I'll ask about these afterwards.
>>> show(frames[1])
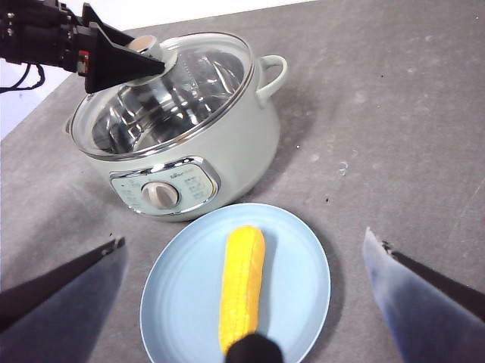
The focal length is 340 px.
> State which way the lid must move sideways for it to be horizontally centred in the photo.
Right.
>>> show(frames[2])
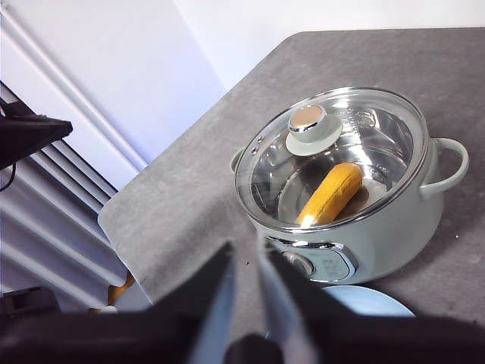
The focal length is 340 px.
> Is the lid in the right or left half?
Right.
